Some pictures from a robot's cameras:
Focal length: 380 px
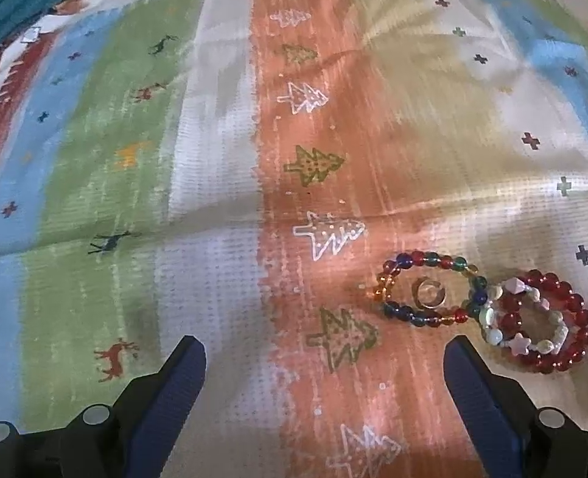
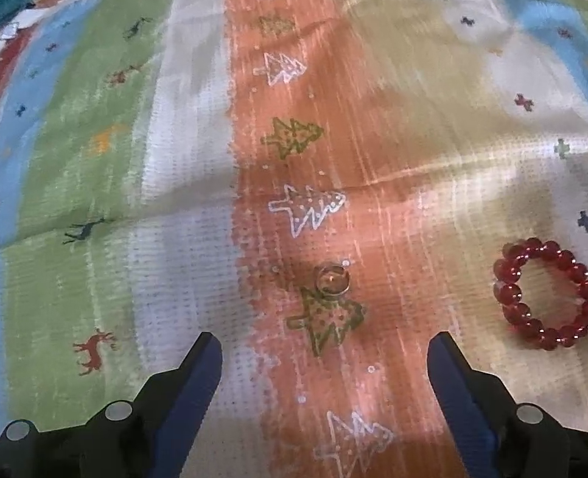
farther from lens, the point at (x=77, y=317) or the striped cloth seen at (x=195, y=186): the striped cloth seen at (x=195, y=186)
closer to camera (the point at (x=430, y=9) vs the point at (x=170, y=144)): the point at (x=170, y=144)
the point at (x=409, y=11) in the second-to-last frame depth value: 0.359 m
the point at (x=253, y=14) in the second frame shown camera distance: 0.309 m
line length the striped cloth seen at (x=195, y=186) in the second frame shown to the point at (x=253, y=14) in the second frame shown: 0.195 m
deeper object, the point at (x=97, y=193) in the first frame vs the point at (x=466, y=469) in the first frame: the point at (x=97, y=193) in the first frame
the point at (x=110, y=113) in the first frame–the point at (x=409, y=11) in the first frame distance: 0.338 m
